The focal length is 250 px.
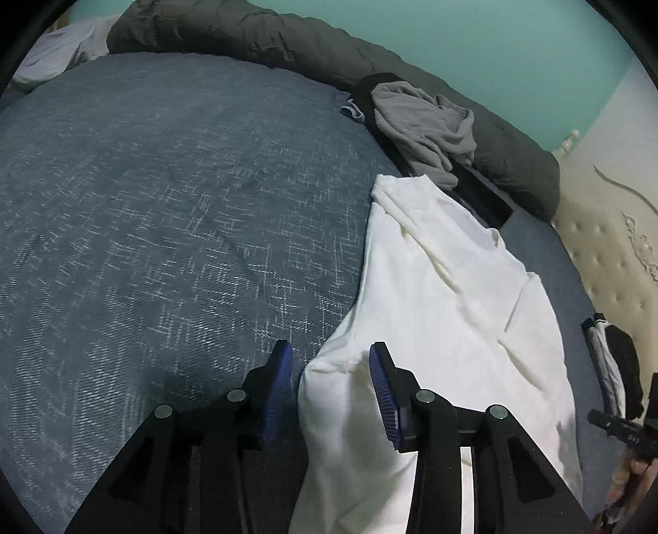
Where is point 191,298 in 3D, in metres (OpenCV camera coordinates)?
(-0.075, 0.010, 0.123)

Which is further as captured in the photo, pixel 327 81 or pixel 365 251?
pixel 327 81

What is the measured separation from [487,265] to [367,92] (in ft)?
1.49

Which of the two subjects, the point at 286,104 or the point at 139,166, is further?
the point at 286,104

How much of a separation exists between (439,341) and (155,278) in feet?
0.65

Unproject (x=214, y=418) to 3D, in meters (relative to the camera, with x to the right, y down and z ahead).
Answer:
(-0.035, 0.042, 0.063)

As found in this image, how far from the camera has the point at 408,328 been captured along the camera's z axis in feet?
0.55

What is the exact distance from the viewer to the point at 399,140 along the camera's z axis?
355mm

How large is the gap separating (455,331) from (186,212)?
22.9 cm

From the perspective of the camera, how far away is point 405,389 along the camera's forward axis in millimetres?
84

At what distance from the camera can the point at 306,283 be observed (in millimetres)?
163

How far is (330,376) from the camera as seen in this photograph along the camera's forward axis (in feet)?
0.41

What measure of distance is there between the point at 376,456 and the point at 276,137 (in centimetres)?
31.6

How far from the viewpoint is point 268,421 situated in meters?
0.07

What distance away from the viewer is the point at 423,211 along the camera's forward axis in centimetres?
28.1

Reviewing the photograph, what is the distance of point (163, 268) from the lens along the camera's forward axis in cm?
12.3

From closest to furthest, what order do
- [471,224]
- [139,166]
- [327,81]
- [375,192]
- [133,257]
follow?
[133,257]
[139,166]
[375,192]
[471,224]
[327,81]
